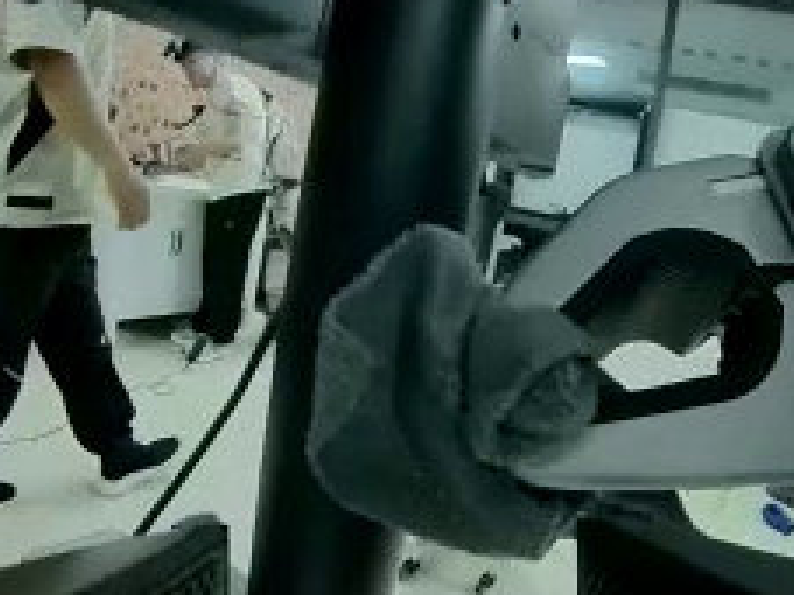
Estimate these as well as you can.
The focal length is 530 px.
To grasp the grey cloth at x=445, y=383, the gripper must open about 6.1 centimetres.
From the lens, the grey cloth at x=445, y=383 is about 11.0 centimetres away.
